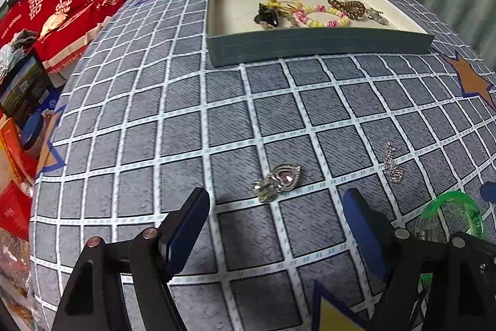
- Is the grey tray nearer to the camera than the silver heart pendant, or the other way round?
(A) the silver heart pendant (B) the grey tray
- A
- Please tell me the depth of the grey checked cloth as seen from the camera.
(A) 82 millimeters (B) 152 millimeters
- B
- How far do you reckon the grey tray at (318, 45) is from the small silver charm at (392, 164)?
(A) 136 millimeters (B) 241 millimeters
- A
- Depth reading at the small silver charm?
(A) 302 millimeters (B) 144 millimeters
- B
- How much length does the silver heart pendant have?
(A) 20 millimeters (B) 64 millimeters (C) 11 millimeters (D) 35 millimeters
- D
